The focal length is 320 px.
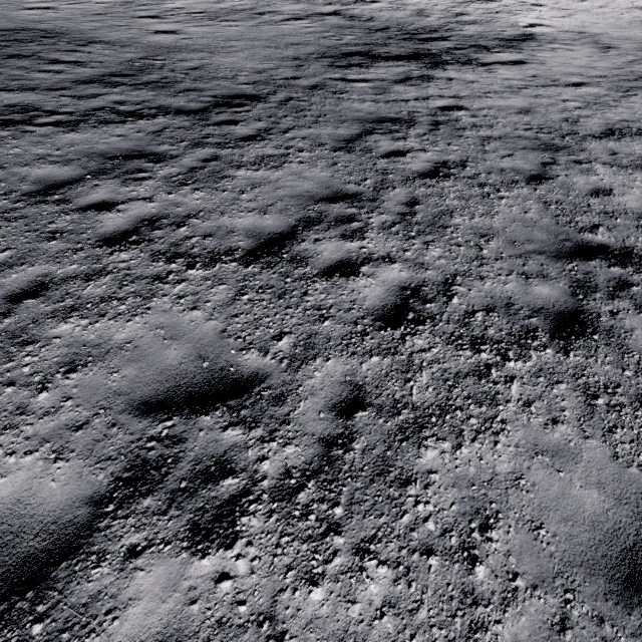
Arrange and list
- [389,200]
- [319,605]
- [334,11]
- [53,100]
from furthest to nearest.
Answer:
[334,11]
[53,100]
[389,200]
[319,605]

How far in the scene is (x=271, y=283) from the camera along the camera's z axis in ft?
14.0

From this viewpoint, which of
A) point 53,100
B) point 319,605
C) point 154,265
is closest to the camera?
point 319,605

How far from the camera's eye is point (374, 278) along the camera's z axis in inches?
175

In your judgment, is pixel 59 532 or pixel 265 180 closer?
pixel 59 532

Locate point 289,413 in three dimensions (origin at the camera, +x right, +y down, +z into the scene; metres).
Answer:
(-0.31, 0.90, 3.12)

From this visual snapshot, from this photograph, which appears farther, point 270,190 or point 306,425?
point 270,190

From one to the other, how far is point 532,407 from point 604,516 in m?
0.98

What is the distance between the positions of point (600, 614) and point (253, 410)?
3033mm

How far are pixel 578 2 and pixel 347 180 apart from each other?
89.2ft

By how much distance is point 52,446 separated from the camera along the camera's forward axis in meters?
2.82

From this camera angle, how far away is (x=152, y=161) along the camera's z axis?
635 centimetres

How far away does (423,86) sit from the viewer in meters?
10.3

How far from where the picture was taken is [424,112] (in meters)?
8.83

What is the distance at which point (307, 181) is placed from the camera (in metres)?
6.13

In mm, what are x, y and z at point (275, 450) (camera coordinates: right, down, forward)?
(-411, 1171, 2893)

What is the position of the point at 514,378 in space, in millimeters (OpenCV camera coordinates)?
(2114, 631, 3514)

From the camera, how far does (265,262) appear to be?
4531 millimetres

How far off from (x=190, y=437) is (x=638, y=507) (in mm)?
3945

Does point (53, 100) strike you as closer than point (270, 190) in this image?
No

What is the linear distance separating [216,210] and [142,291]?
2010 millimetres

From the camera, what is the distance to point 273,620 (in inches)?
86.2

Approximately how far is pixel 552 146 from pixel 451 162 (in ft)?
9.41
